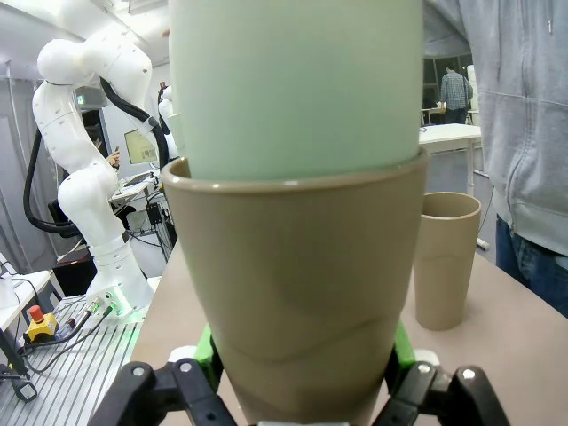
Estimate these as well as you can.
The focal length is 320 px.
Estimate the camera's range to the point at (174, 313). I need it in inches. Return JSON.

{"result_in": 20.4}

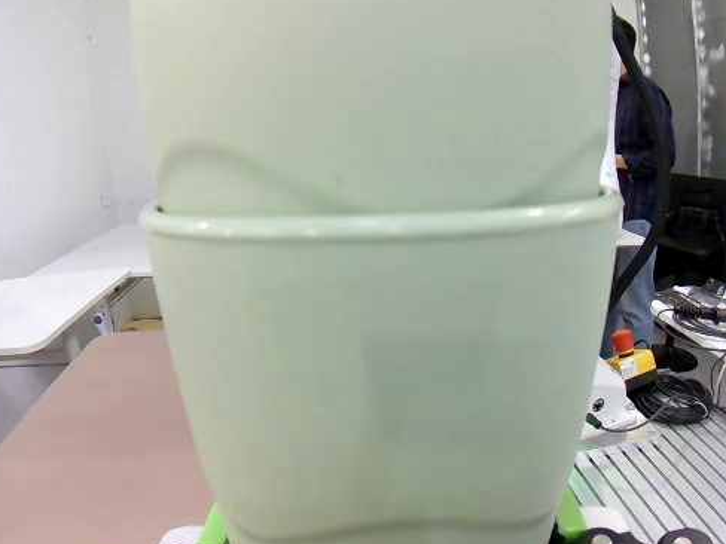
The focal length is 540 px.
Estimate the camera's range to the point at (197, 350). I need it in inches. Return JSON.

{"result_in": 2.9}

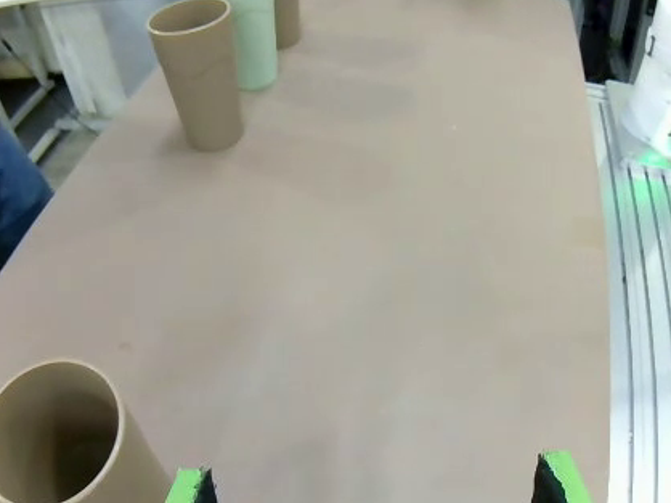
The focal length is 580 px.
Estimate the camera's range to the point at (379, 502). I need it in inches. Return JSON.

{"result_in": 15.1}

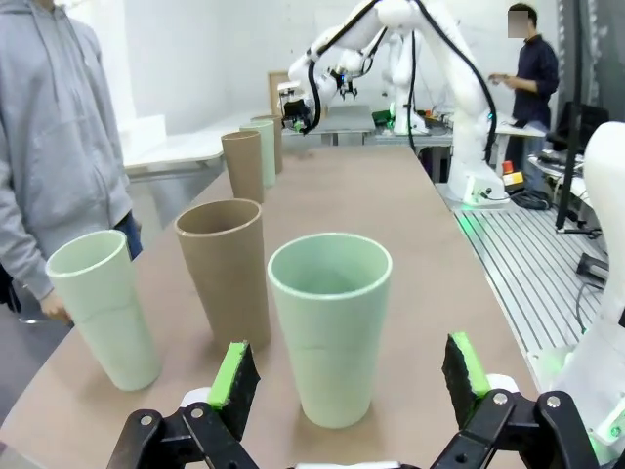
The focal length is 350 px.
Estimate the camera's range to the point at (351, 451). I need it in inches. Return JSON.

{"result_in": 10.6}

